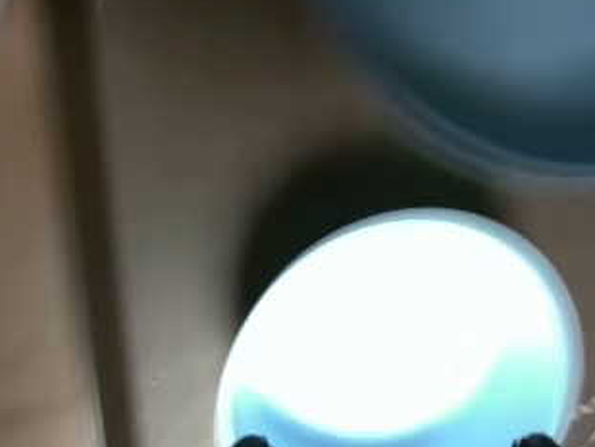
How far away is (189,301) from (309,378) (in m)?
0.055

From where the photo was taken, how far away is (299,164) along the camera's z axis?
0.231 metres

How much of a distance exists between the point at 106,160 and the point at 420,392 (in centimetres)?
14.7

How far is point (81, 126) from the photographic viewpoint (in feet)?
0.722

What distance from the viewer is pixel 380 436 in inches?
9.78

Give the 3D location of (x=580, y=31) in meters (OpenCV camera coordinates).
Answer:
(0.111, -0.076, 0.235)

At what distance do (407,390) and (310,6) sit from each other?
15.1cm

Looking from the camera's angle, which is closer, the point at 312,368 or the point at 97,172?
the point at 97,172

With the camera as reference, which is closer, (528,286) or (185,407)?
(528,286)

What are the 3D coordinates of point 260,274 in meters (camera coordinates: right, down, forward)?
(-0.013, 0.019, 0.236)

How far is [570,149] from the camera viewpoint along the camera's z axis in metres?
0.209

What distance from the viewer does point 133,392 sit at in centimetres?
23.6

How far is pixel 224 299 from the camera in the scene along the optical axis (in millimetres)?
235

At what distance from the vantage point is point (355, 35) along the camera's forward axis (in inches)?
8.71

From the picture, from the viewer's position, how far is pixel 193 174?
227mm

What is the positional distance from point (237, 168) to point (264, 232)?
0.025 m
